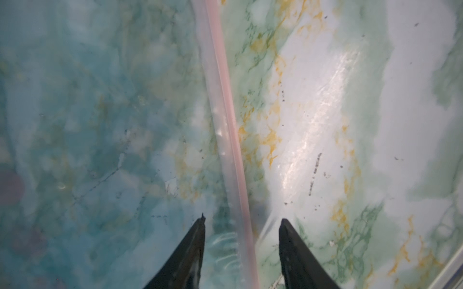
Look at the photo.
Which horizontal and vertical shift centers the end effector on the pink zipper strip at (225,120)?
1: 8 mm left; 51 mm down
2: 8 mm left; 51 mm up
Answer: 2
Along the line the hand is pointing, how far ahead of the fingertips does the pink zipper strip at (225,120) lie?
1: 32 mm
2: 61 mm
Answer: 1
